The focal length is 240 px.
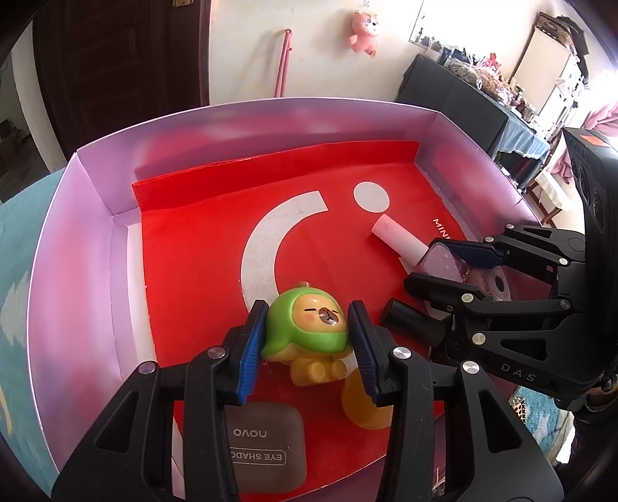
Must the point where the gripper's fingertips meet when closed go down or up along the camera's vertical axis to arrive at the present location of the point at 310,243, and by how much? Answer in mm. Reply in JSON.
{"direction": "up", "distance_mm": 37}

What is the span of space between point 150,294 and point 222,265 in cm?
5.0

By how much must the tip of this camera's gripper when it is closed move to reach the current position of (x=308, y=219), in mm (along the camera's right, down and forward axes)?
(1, -54, 34)

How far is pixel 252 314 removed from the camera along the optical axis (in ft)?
0.320

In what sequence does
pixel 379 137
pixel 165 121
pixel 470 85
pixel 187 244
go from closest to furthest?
pixel 165 121 < pixel 187 244 < pixel 379 137 < pixel 470 85

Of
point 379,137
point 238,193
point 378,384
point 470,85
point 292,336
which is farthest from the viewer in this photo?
point 470,85

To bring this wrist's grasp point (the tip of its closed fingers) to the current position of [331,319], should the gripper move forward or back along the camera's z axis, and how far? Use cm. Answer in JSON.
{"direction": "back", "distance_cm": 3.7}

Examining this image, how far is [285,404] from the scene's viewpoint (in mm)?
89

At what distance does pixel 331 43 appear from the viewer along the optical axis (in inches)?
30.99

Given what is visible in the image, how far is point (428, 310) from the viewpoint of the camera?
14.2 cm

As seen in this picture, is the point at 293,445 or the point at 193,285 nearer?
the point at 293,445

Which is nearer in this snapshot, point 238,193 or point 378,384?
point 378,384

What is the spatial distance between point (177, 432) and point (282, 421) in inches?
2.39

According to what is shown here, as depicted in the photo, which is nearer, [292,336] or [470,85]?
[292,336]

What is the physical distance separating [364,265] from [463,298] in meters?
0.068

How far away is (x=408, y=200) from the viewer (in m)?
0.191

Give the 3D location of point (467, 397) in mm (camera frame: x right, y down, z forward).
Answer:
(47, 44, 47)

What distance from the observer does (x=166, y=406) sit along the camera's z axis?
0.183 feet

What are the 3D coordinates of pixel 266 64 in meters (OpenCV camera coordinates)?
(-0.176, -0.804, 0.817)

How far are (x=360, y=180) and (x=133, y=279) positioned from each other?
0.611ft

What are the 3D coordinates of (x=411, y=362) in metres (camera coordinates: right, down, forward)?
(0.034, 0.038, 0.066)

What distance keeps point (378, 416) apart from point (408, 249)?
106mm

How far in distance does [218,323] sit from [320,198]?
0.371ft

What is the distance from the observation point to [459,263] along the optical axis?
142 mm

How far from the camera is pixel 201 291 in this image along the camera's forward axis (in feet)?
0.412

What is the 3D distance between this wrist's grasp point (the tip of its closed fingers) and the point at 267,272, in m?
0.032

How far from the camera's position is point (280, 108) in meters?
0.134
